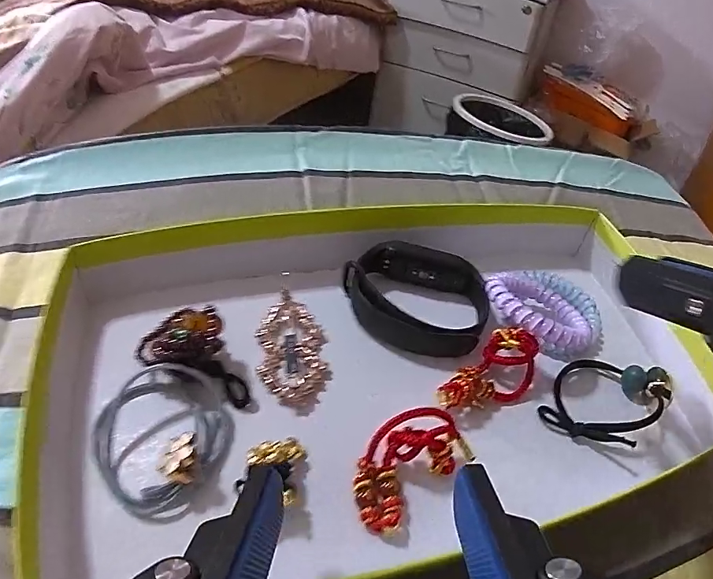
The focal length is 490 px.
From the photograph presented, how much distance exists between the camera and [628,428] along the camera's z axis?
17.0cm

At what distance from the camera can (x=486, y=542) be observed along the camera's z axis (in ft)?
0.26

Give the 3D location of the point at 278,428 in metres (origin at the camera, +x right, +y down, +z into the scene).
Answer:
(-0.029, 0.050, 0.169)

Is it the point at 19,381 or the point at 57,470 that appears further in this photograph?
the point at 19,381

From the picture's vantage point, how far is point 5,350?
0.18m

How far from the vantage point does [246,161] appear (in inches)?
11.73

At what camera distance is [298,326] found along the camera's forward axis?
20.1cm

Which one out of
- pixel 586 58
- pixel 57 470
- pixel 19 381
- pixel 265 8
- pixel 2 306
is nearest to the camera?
pixel 57 470

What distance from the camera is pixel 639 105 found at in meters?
1.29

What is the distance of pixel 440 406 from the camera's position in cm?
18.3

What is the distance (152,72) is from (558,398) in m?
0.77

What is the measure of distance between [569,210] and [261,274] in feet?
0.55

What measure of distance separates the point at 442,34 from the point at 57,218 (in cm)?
111.1

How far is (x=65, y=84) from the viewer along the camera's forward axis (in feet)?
1.71

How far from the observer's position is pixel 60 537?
0.392 ft

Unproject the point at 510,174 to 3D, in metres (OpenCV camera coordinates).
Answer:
(0.110, -0.085, 0.331)

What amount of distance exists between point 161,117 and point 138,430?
67.6 centimetres

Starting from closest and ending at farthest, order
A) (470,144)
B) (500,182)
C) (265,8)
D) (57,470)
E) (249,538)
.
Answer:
1. (249,538)
2. (57,470)
3. (500,182)
4. (470,144)
5. (265,8)

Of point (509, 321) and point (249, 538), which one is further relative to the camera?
point (509, 321)

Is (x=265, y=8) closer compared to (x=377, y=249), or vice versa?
(x=377, y=249)

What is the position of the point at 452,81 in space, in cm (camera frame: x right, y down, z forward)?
(24.4, -55.0, 117.0)

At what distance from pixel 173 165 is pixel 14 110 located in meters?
0.36

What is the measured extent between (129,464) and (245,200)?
165 mm
